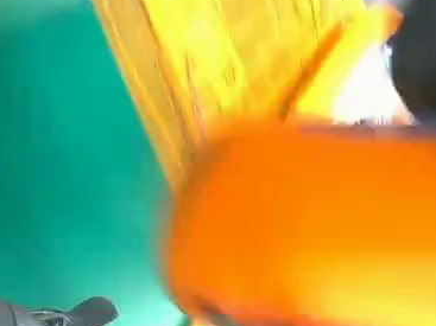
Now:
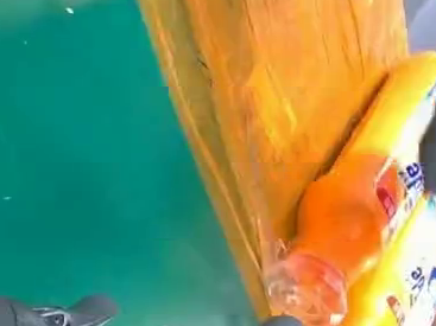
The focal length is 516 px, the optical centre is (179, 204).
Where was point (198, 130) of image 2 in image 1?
[138, 77]
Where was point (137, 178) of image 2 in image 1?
[72, 122]
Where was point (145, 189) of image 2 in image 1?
[82, 133]
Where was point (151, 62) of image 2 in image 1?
[84, 3]
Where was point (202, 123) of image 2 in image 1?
[142, 70]
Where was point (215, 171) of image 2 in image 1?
[158, 119]
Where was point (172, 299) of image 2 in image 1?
[115, 246]
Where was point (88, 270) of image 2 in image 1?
[23, 213]
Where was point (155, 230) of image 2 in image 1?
[94, 176]
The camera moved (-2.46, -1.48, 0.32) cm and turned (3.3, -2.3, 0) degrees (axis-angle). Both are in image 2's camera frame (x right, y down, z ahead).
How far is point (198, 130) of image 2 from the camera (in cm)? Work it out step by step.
In image 1: (138, 77)
Lens distortion: small
With the camera's turn undone = (138, 77) rotated by (-3.3, 2.3, 0) degrees = (159, 108)
Disparity in x = 159 − 198 = -39 px
Pixels from centre = 159 − 179 = -20 px
Depth = (focal length × move right − pixels from centre × move ahead) / disparity = (516 × (-2.46) − (-20) × 0.32) / (-39) = (-1269.36 − (-6.4)) / (-39) = -1262.96 / (-39) = 32.4 cm
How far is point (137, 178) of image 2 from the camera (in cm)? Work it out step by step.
In image 1: (72, 122)
Lens distortion: small
With the camera's turn undone = (72, 122) rotated by (-3.3, 2.3, 0) degrees = (94, 153)
Disparity in x = 94 − 137 = -43 px
Pixels from centre = 94 − 179 = -85 px
Depth = (focal length × move right − pixels from centre × move ahead) / disparity = (516 × (-2.46) − (-85) × 0.32) / (-43) = (-1269.36 − (-27.2)) / (-43) = -1242.16 / (-43) = 28.9 cm
